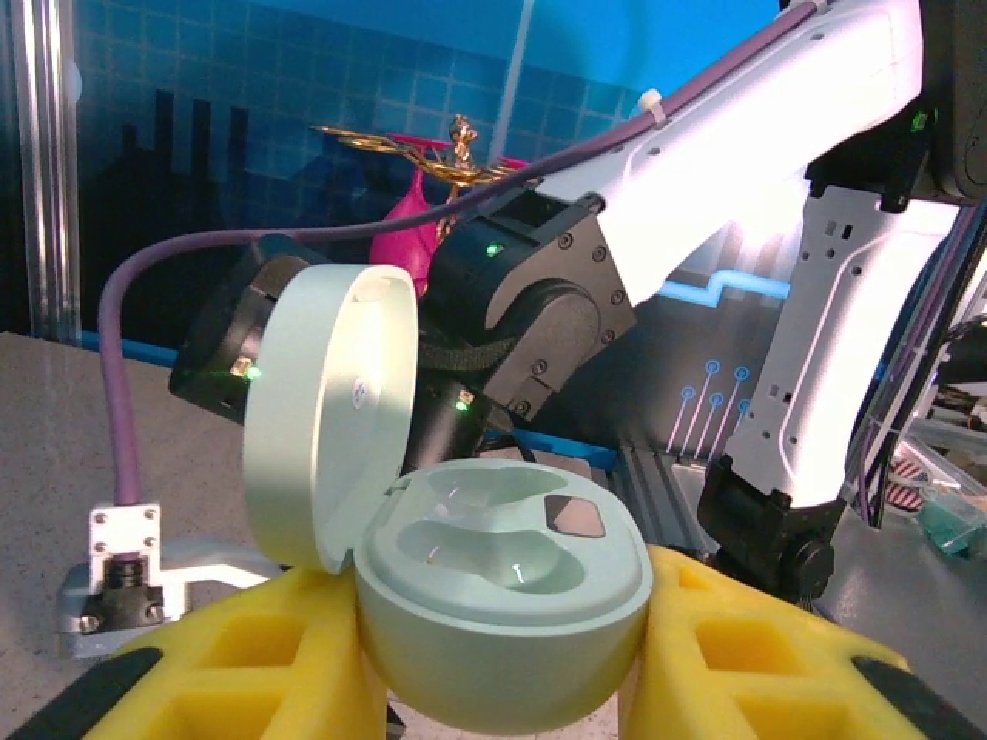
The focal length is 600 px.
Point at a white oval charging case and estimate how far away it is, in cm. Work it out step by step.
Pixel: (505, 577)
Endpoints: (264, 336), (603, 700)
Apparent size = √((603 − 264)² + (700 − 336)²) = 497 px
Actual size ≈ 6.1 cm
Distance from the camera = focal length × actual size / apparent size = 600 × 6.1 / 497 = 7.4 cm
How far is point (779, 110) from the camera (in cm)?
25.8
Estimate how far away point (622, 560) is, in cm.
7.8
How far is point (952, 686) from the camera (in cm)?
47.5
